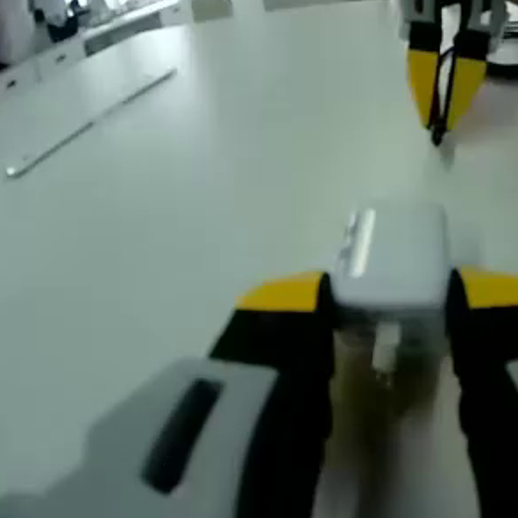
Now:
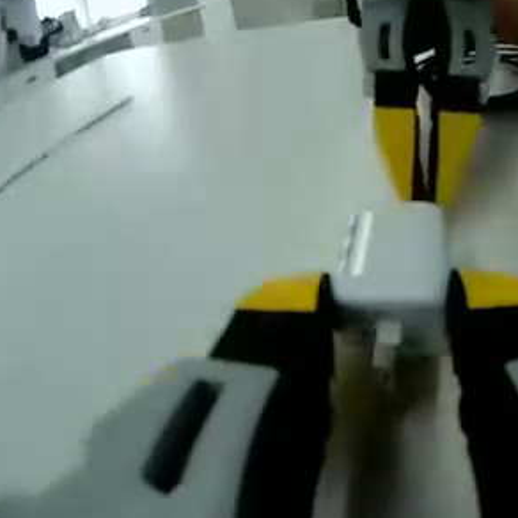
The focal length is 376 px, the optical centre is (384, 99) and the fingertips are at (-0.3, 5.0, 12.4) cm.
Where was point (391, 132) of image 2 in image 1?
[422, 79]
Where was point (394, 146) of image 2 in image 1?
[423, 95]
